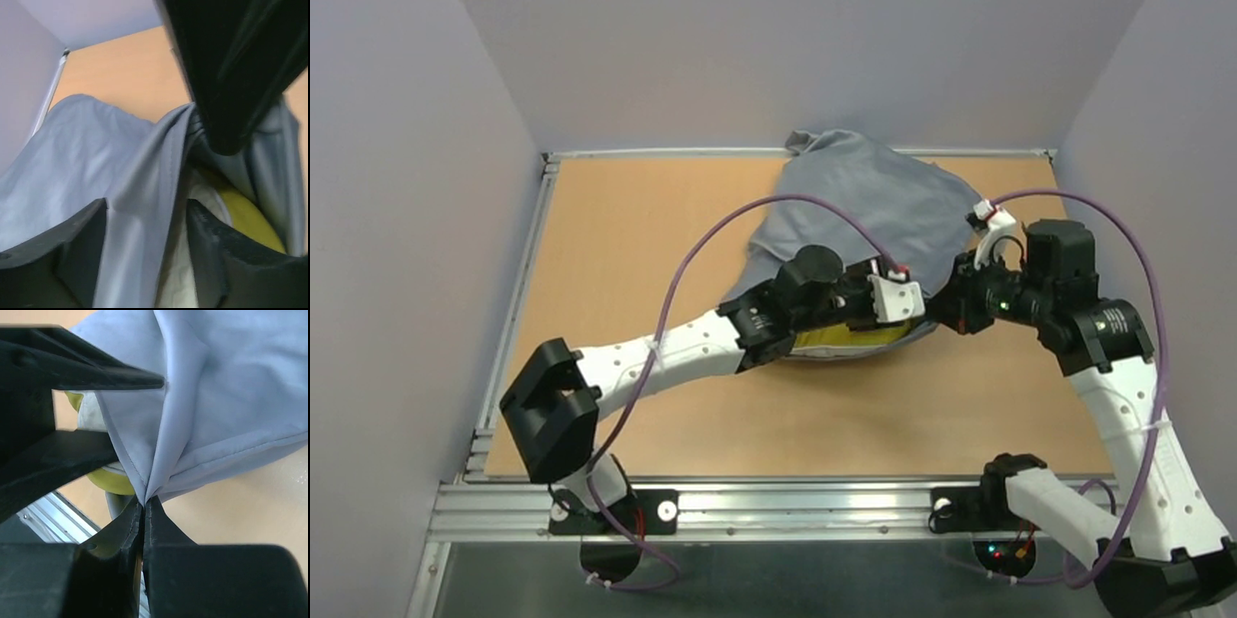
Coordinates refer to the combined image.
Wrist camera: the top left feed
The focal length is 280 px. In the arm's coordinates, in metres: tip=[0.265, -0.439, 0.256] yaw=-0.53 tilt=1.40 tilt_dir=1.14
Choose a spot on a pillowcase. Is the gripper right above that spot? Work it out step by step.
Pillowcase: pixel (70, 169)
Spot straight below the gripper: (249, 264)
Gap right in the image ≈ -0.222 m
Gap up in the image ≈ 0.143 m
Image right, in the arm's axes = (cos(yaw), sin(yaw)) = (cos(-0.53), sin(-0.53)) = (0.863, -0.506)
Image up, in the arm's axes = (-sin(yaw), cos(yaw)) = (0.506, 0.863)
Move = gap right · image right + gap up · image up = -0.222 · (0.863, -0.506) + 0.143 · (0.506, 0.863) = (-0.119, 0.236) m
Goal = tip + move = (0.265, -0.439) + (-0.119, 0.236) = (0.146, -0.203) m
Distance to move = √((-0.119)² + 0.236²) = 0.264 m
Lined up (within 0.02 m)? 0.264 ≥ 0.02, so no
